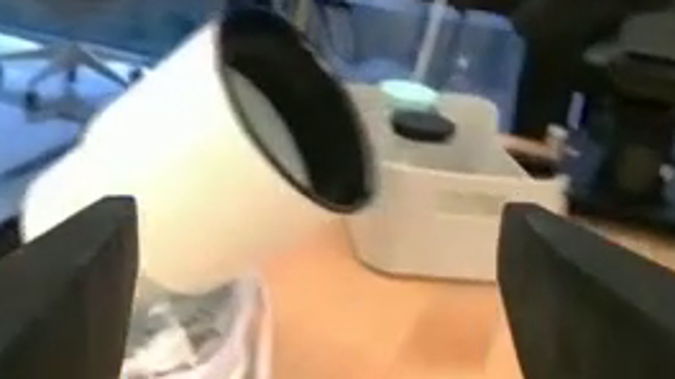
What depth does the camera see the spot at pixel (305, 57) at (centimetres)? Somewhere near 41.2 centimetres.
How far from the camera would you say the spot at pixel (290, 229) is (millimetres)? The camera is 354 millimetres from the spot at pixel (290, 229).
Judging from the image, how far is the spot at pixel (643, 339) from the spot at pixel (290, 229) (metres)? I get 0.279 metres.
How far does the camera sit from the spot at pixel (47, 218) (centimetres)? 38.9 centimetres.
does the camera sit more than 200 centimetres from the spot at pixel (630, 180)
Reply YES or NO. NO.
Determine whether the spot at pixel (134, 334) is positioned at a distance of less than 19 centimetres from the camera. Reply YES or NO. NO.
